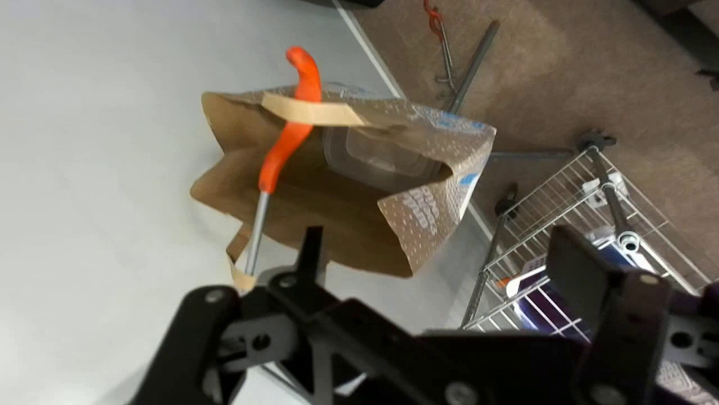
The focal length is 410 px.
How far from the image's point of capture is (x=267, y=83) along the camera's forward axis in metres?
1.03

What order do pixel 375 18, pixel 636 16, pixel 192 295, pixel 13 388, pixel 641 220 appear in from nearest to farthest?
pixel 192 295, pixel 13 388, pixel 636 16, pixel 641 220, pixel 375 18

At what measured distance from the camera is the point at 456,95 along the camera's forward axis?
5.314 ft

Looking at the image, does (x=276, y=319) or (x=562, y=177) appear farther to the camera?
(x=562, y=177)

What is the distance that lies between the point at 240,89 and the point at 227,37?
0.17m

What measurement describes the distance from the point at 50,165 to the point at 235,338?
23.22 inches

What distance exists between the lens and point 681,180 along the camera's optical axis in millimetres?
1443

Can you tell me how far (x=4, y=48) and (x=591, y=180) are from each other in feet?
5.19

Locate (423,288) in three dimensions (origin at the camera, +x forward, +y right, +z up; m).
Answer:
(1.081, 0.160, -0.225)

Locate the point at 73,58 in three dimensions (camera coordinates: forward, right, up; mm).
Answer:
(658, -460, 231)

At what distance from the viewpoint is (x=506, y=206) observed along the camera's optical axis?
162.4 centimetres

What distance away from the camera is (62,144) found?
57.3cm

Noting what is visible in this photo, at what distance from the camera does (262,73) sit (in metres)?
1.04

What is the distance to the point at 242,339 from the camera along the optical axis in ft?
0.36

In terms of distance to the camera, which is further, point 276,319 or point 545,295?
point 545,295

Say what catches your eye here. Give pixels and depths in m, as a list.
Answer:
- red-tipped hook [286, 149]: 0.356 m

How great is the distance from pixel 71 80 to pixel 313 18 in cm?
98.5

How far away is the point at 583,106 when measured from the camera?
1.50 metres
